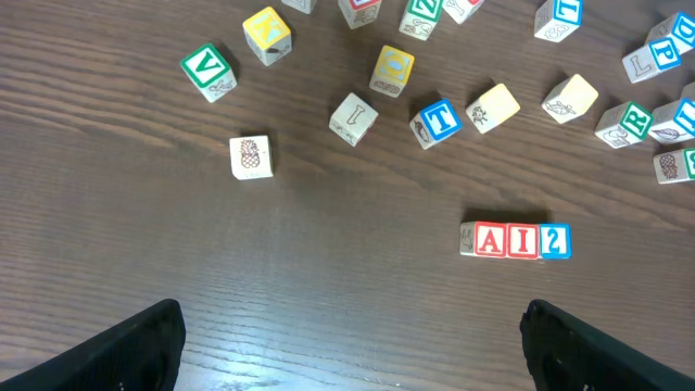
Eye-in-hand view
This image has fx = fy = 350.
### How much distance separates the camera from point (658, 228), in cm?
Roughly 36 cm

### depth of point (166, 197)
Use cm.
Roughly 30 cm

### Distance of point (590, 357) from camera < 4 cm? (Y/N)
N

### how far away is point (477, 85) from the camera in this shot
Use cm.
Roughly 35 cm

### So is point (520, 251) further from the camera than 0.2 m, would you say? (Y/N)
Y

